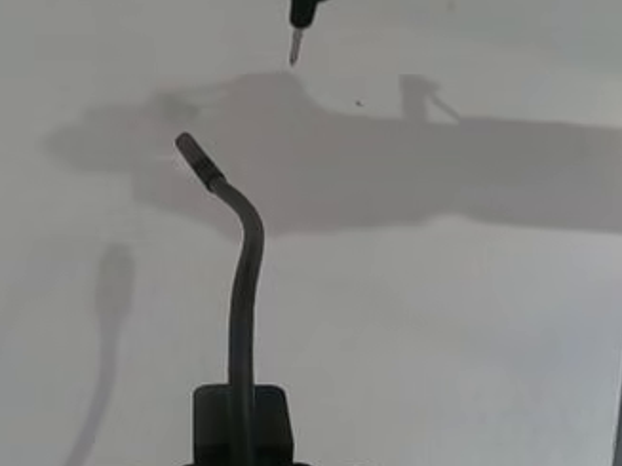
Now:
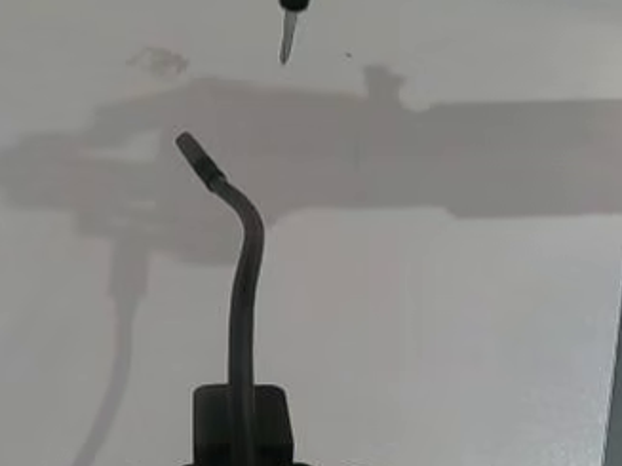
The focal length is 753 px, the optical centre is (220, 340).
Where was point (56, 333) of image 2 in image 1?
[47, 345]
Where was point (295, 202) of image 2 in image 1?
[293, 222]
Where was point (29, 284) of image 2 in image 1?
[23, 295]
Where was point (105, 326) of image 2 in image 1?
[97, 339]
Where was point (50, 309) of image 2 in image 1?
[43, 320]
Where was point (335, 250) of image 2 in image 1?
[331, 270]
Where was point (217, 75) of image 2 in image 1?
[220, 94]
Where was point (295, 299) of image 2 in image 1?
[289, 318]
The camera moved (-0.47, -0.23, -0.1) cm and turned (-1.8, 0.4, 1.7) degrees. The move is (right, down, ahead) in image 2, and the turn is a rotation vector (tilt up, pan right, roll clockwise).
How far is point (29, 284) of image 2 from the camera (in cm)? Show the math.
Same point in image 1: (23, 295)
Lens distortion: small
Without the rotation = (23, 295) rotated by (1.8, -0.4, -1.7) degrees = (15, 277)
Parallax in x = 15 - 29 = -14 px
Pixels from centre = 15 - 220 = -205 px
Depth = (focal length × move right - pixels from centre × move ahead) / parallax = (753 × (-0.47) - (-205) × (-0.1)) / (-14) = (-353.91 - 20.5) / (-14) = -374.41 / (-14) = 26.7 cm
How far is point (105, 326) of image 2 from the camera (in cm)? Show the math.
Same point in image 1: (97, 339)
Lens distortion: small
Without the rotation = (97, 339) rotated by (1.8, -0.4, -1.7) degrees = (91, 319)
Parallax in x = 91 - 105 = -14 px
Pixels from centre = 91 - 220 = -129 px
Depth = (focal length × move right - pixels from centre × move ahead) / parallax = (753 × (-0.47) - (-129) × (-0.1)) / (-14) = (-353.91 - 12.9) / (-14) = -366.81 / (-14) = 26.2 cm
